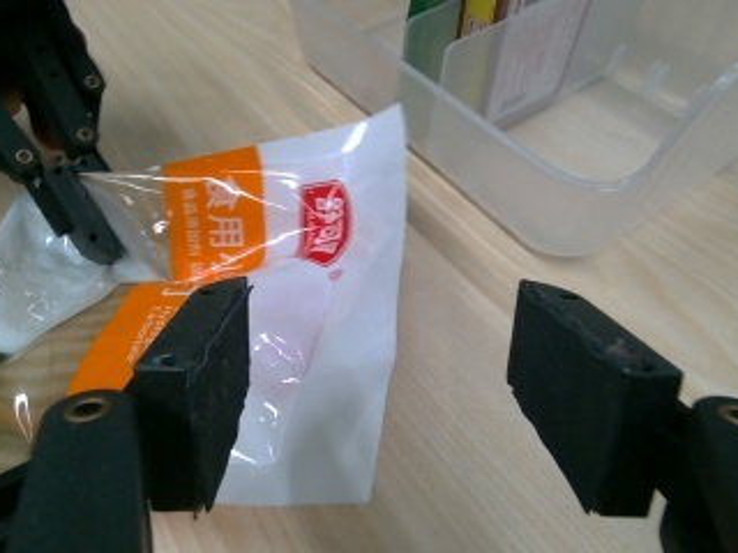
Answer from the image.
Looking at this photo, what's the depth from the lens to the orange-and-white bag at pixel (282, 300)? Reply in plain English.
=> The camera is 0.186 metres from the orange-and-white bag at pixel (282, 300).
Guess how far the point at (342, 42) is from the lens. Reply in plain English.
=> Around 0.245 metres.
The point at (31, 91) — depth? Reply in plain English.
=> Roughly 0.183 metres.
